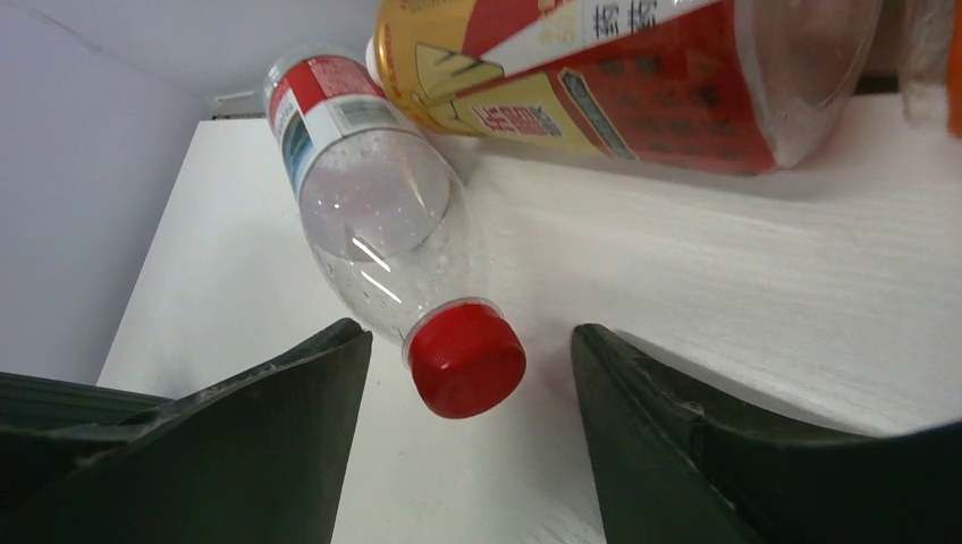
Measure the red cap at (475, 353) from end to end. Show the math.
Real size ~ 2.6 cm
Endpoints: (418, 388), (513, 331)
Size in the image = sqrt((513 - 418)**2 + (388 - 331)**2) = 111 px
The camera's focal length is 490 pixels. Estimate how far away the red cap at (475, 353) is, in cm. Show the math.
Distance = focal length * real size / size in the image = 490 * 2.6 / 111 = 11.5 cm
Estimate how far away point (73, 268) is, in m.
0.644
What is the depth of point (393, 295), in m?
0.144
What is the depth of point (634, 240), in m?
0.149
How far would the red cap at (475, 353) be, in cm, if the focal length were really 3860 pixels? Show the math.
Distance = focal length * real size / size in the image = 3860 * 2.6 / 111 = 90.4 cm
